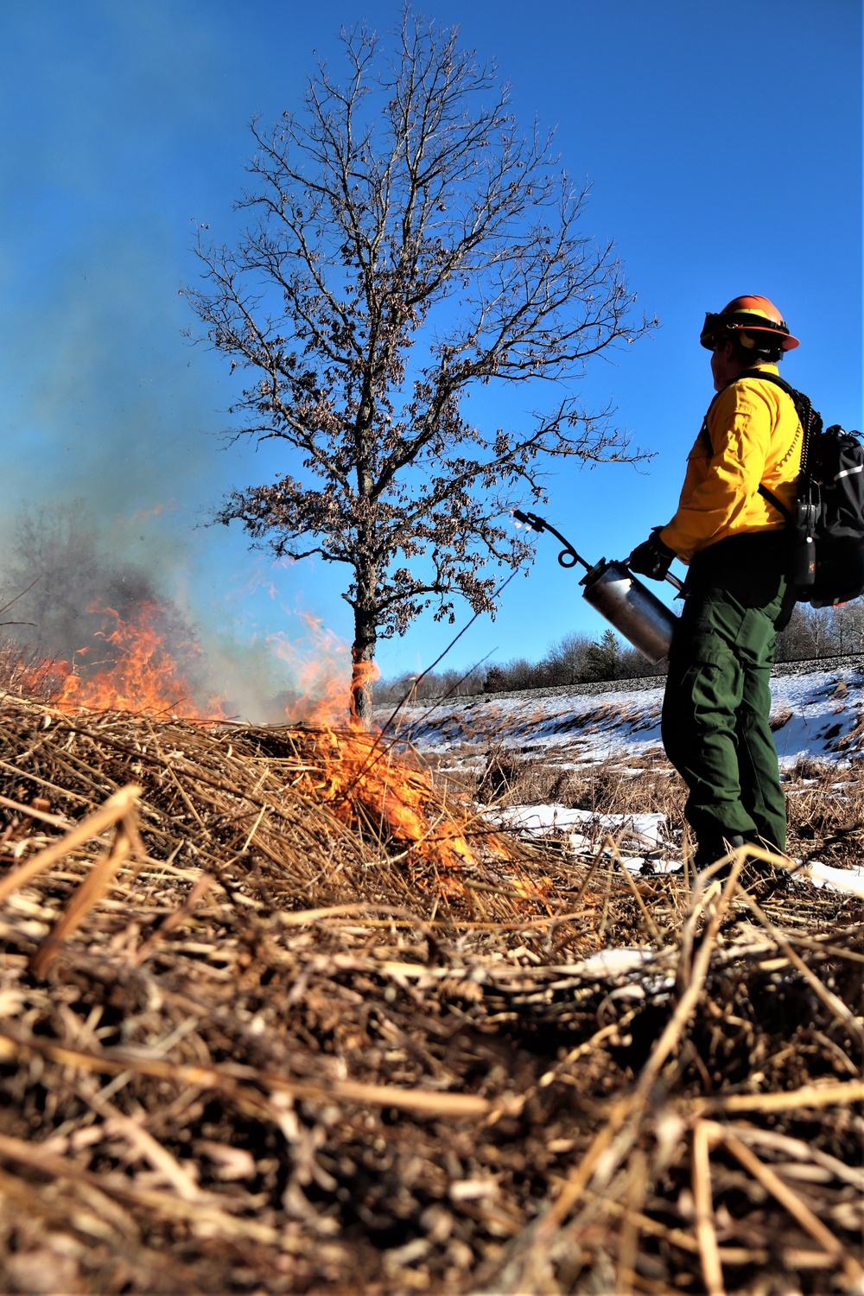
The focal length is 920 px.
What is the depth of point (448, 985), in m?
1.297
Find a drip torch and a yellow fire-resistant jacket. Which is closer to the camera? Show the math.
Drip torch: pixel (618, 595), depth ≈ 333.2 cm
Yellow fire-resistant jacket: pixel (737, 468), depth ≈ 270.1 cm
Compare the depths: 270.1 < 333.2
Closer: yellow fire-resistant jacket
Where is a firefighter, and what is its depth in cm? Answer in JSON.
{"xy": [729, 587], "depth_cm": 278.9}
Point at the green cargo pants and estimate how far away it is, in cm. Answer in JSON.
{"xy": [729, 692], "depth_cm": 274.8}
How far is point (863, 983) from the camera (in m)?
1.367
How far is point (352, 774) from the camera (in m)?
2.332
